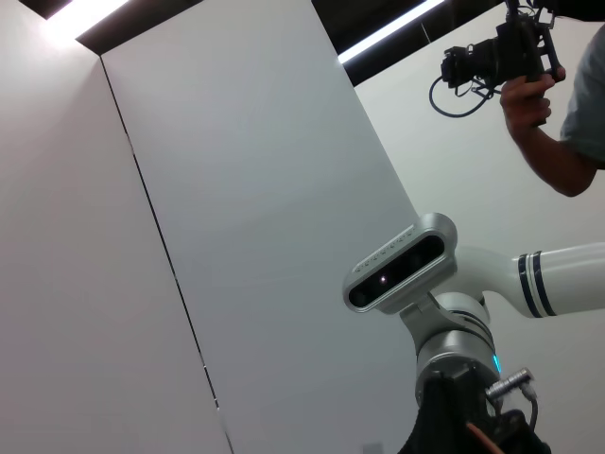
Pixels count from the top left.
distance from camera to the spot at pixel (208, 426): 0.852 m
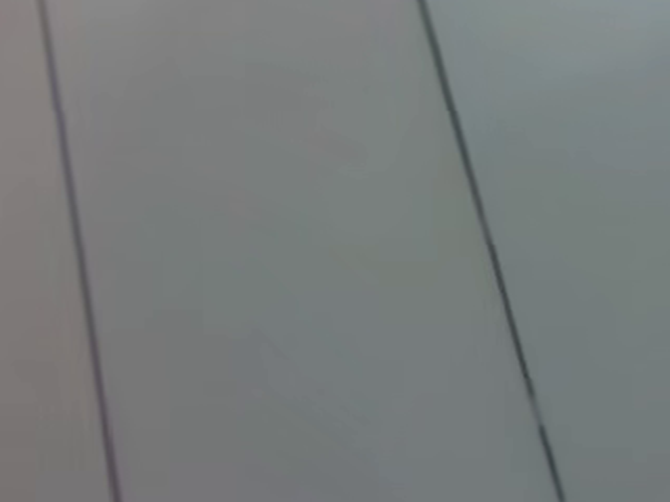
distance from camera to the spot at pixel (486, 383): 0.905 m
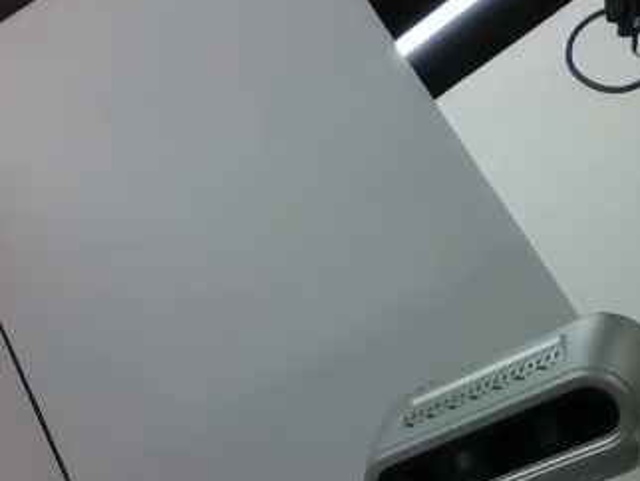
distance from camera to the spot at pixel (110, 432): 0.940 m
